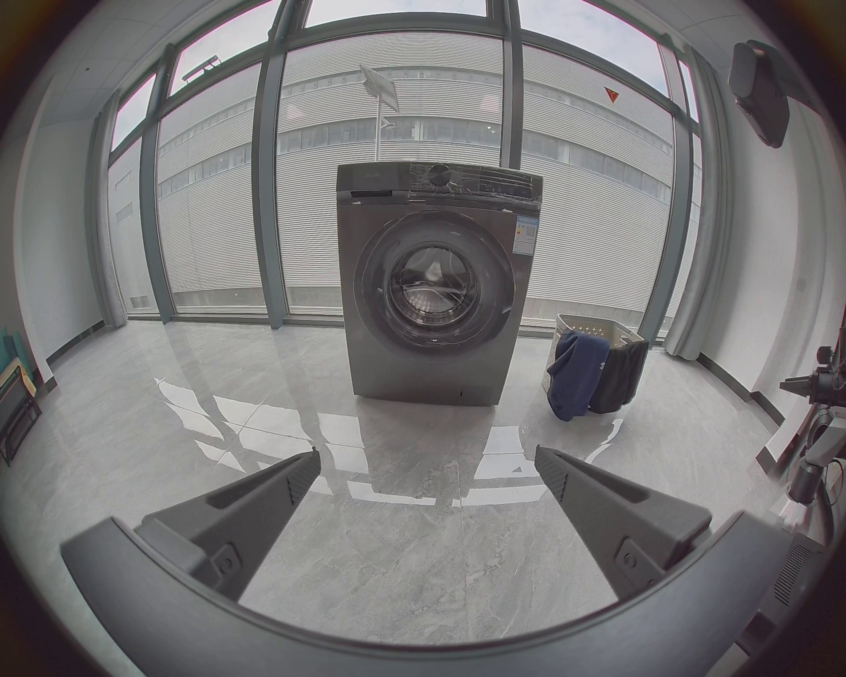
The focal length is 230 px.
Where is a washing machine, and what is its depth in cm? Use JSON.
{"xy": [436, 240], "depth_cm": 60.2}
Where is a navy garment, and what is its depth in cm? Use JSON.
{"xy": [580, 353], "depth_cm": 71.6}
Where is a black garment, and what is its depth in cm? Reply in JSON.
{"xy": [615, 391], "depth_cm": 74.1}
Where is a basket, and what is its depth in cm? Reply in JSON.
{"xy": [612, 330], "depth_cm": 91.6}
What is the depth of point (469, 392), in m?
0.859
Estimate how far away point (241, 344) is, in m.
1.259
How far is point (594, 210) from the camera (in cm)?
118.1
